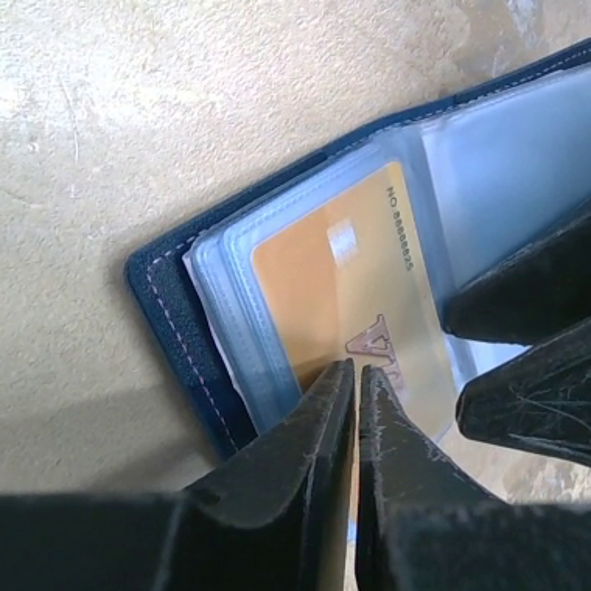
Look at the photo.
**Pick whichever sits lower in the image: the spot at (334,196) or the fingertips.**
The fingertips.

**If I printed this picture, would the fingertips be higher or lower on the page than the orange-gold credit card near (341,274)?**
Lower.

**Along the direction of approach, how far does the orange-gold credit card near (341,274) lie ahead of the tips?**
0.8 in.

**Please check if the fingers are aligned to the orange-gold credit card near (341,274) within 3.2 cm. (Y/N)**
Y.

